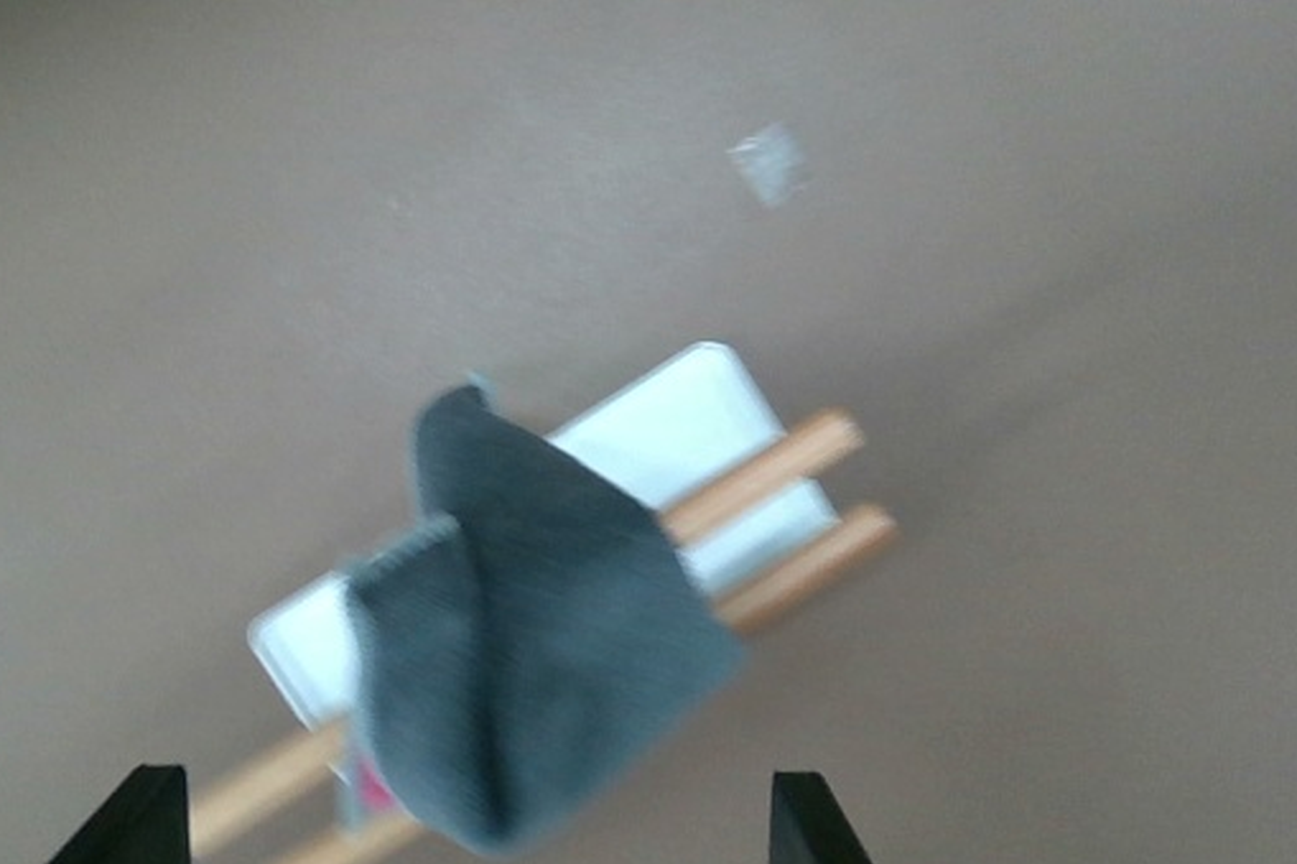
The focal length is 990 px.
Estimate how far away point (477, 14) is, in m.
0.414
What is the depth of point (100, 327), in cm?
41.9
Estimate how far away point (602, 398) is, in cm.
42.2
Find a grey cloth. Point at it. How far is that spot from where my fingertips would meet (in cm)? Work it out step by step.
Where the fingertips would meet: at (483, 789), depth ≈ 16.4 cm
Grey cloth: at (541, 635), depth ≈ 28.0 cm
Forward = object depth − fingertip depth = 28.0 − 16.4 = 11.6 cm
Right of the fingertips ≈ 0.9 cm
Down from the fingertips ≈ 0.0 cm
Distance = √(forward² + right² + down²) = √(11.6² + 0.9² + 0.0²) = 11.6 cm
